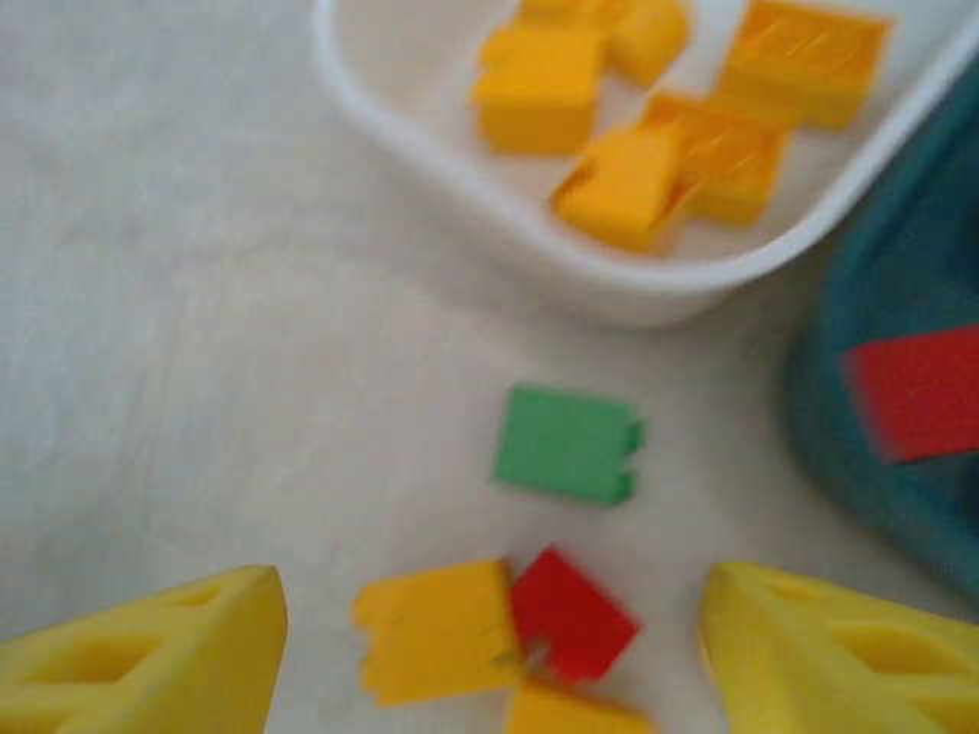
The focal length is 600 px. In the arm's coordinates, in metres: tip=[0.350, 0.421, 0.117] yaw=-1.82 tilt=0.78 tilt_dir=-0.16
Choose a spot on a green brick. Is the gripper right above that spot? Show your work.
Green brick: pixel (566, 444)
Going straight down, the gripper lands at: (513, 582)
Offset right in the picture ≈ 0.016 m
Offset up in the picture ≈ 0.040 m
Picture right, in the arm's axes = (cos(yaw), sin(yaw)) = (cos(-1.82), sin(-1.82)) = (-0.247, -0.969)
Picture up, in the arm's axes = (-sin(yaw), cos(yaw)) = (0.969, -0.247)
Move = offset right × picture right + offset up × picture up = 0.016 × (-0.247, -0.969) + 0.040 × (0.969, -0.247) = (0.035, -0.025) m
Goal = tip + move = (0.350, 0.421) + (0.035, -0.025) = (0.385, 0.396) m
Distance to move = √(0.035² + (-0.025)²) = 0.043 m
Lined up (within 0.02 m)? 0.043 ≥ 0.02, so no
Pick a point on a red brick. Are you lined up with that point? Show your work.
Red brick: pixel (569, 612)
Going straight down, the gripper lands at: (513, 582)
Offset right in the picture ≈ 0.014 m
Offset up in the picture ≈ -0.007 m
Picture right, in the arm's axes = (cos(yaw), sin(yaw)) = (cos(-1.82), sin(-1.82)) = (-0.247, -0.969)
Picture up, in the arm's axes = (-sin(yaw), cos(yaw)) = (0.969, -0.247)
Move = offset right × picture right + offset up × picture up = 0.014 × (-0.247, -0.969) + (-0.007) × (0.969, -0.247) = (-0.010, -0.012) m
Goal = tip + move = (0.350, 0.421) + (-0.010, -0.012) = (0.340, 0.409) m
Distance to move = √((-0.010)² + (-0.012)²) = 0.016 m
Lined up (within 0.02 m)? 0.016 < 0.02, so yes
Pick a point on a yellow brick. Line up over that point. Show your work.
Yellow brick: pixel (436, 627)
Going straight down, the gripper lands at: (513, 582)
Offset right in the picture ≈ -0.021 m
Offset up in the picture ≈ -0.011 m
Picture right, in the arm's axes = (cos(yaw), sin(yaw)) = (cos(-1.82), sin(-1.82)) = (-0.247, -0.969)
Picture up, in the arm's axes = (-sin(yaw), cos(yaw)) = (0.969, -0.247)
Move = offset right × picture right + offset up × picture up = -0.021 × (-0.247, -0.969) + (-0.011) × (0.969, -0.247) = (-0.005, 0.023) m
Goal = tip + move = (0.350, 0.421) + (-0.005, 0.023) = (0.345, 0.444) m
Distance to move = √((-0.005)² + 0.023²) = 0.024 m
Lined up before the move (within 0.02 m)? 0.024 ≥ 0.02, so no
